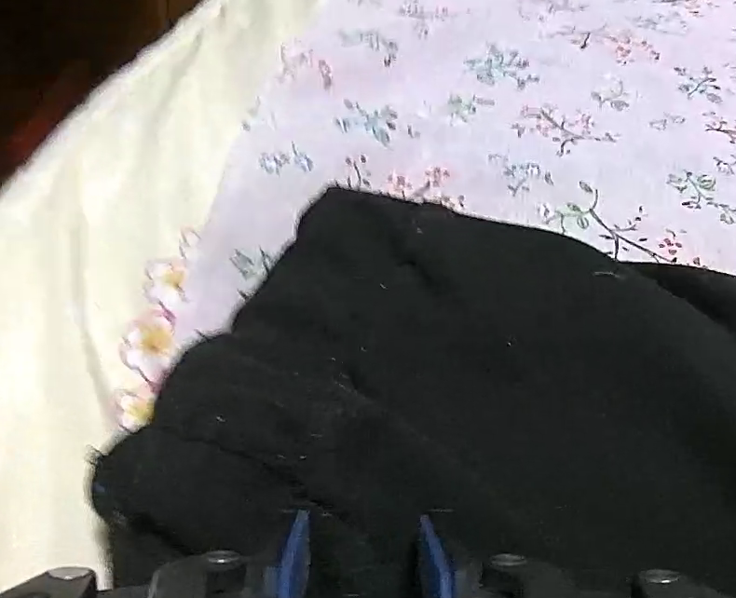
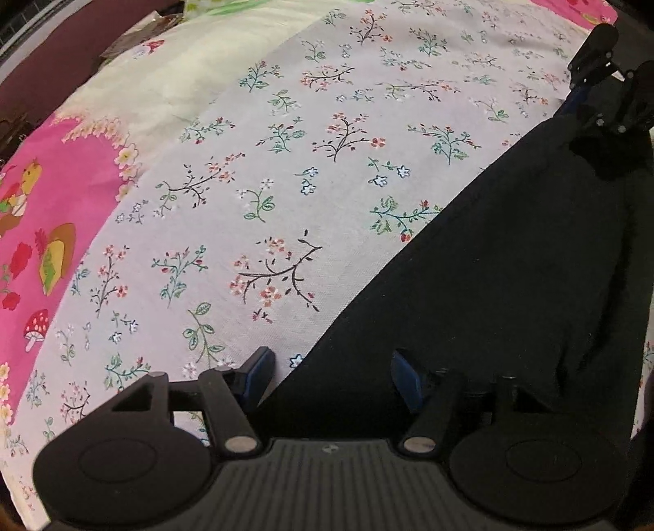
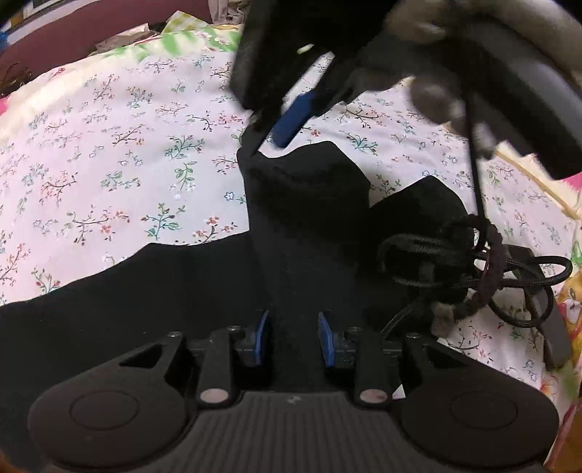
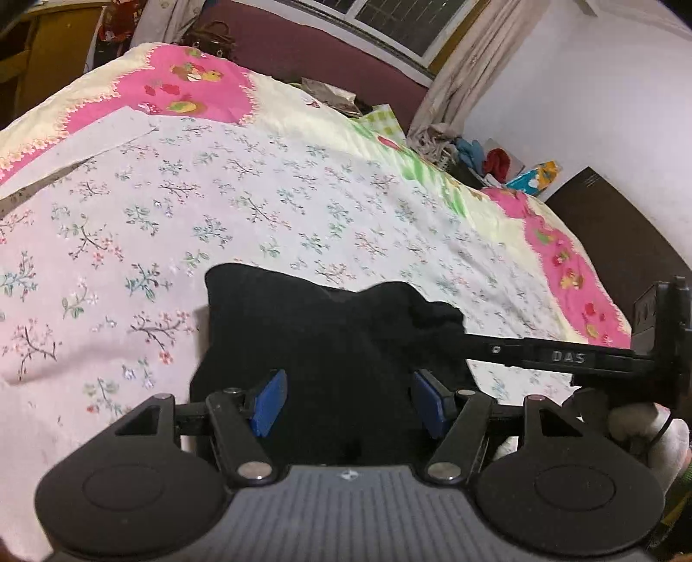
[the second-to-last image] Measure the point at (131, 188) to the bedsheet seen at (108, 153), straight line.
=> 82mm
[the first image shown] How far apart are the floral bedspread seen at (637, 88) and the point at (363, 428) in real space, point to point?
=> 300mm
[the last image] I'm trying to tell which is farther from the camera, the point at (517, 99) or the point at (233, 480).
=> the point at (517, 99)
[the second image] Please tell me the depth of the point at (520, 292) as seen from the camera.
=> 128mm
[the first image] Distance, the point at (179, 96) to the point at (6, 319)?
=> 155mm
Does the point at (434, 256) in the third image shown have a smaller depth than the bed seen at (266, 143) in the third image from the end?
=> yes
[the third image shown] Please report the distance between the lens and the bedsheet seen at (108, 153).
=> 235mm
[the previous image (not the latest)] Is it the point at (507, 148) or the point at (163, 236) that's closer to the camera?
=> the point at (163, 236)
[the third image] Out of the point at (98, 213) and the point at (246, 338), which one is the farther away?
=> the point at (98, 213)
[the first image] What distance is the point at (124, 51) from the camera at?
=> 1026mm
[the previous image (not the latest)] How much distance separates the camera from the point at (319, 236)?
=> 183mm
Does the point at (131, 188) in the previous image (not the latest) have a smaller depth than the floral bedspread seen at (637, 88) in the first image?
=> yes
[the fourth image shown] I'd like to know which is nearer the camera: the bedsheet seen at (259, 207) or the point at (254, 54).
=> the bedsheet seen at (259, 207)
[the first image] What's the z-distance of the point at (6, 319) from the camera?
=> 224mm
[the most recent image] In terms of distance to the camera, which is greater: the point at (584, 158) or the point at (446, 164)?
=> the point at (446, 164)
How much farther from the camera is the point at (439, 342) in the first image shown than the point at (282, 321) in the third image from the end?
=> 49mm
